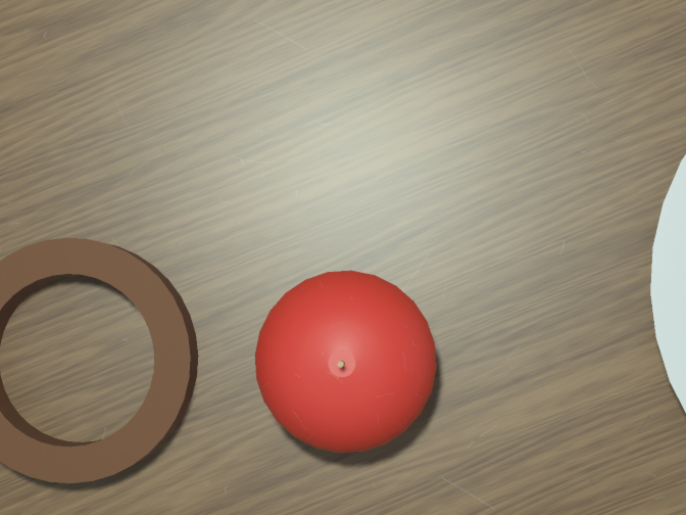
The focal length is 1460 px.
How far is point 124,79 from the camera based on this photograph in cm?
67.0

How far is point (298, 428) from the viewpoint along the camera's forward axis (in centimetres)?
60.4

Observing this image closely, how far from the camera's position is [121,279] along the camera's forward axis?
642 millimetres

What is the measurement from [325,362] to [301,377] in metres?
0.012

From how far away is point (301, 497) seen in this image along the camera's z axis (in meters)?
0.658

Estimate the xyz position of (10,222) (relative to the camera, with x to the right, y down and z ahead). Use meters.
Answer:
(-0.153, -0.016, 0.670)

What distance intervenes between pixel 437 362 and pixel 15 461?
19.2cm

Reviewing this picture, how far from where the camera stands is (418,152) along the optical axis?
26.07 inches

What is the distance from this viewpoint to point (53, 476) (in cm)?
64.0

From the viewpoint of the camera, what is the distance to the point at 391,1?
66.6cm

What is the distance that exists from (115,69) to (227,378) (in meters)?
0.151

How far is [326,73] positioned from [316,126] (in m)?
0.025

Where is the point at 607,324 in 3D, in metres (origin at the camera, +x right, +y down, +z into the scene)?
(0.119, 0.030, 0.655)

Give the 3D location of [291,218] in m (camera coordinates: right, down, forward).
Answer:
(-0.023, -0.018, 0.664)

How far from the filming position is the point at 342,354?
0.589m

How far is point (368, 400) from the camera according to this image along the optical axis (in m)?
0.591
